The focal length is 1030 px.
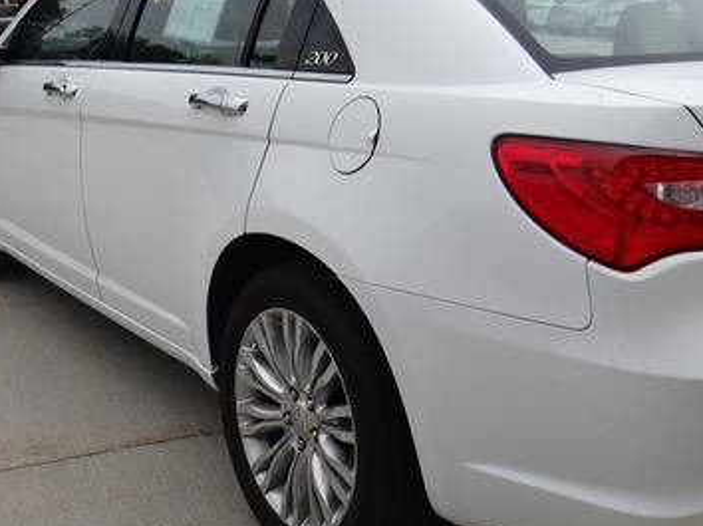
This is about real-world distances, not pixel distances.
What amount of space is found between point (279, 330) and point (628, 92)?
1.10 m

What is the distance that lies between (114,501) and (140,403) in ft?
2.39

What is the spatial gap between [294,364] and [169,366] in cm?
168

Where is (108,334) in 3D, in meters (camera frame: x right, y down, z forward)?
(-1.03, 0.30, 4.50)

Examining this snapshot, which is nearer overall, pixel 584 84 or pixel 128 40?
pixel 584 84

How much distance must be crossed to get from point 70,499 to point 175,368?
1099 millimetres

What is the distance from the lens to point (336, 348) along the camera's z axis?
2365 mm

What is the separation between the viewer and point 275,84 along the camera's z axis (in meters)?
2.66

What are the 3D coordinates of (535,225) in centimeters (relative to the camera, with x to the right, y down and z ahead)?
(34, -7, 192)

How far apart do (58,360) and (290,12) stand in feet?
6.68

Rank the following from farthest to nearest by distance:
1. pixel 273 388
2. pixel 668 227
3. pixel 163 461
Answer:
pixel 163 461 → pixel 273 388 → pixel 668 227

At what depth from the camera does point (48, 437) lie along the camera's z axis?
3497mm

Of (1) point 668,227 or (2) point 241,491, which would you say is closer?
(1) point 668,227

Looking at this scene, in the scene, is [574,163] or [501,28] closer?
[574,163]

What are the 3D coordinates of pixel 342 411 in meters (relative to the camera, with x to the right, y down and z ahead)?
(-0.02, 0.35, 2.45)

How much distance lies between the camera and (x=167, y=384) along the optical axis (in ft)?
13.0

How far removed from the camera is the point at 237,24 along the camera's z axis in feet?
9.71

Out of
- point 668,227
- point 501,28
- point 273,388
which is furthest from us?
point 273,388

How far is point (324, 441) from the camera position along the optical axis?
99.7 inches

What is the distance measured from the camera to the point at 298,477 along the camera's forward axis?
8.73 ft

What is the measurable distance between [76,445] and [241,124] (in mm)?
1342

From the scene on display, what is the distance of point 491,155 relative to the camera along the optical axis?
2.01 metres

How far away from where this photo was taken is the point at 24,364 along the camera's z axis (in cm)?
414
